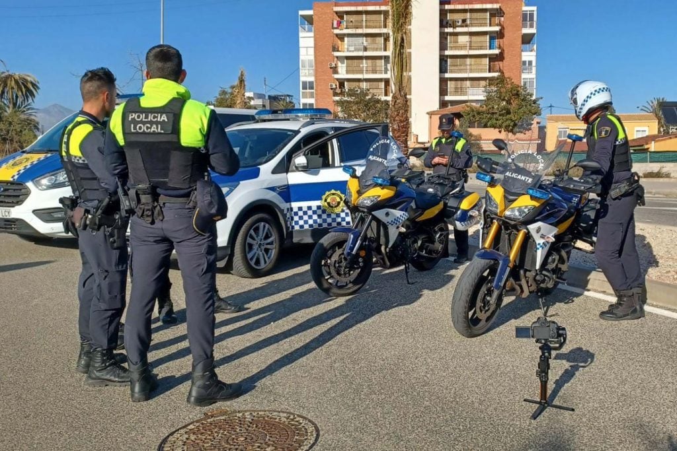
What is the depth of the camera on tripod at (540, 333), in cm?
407.8
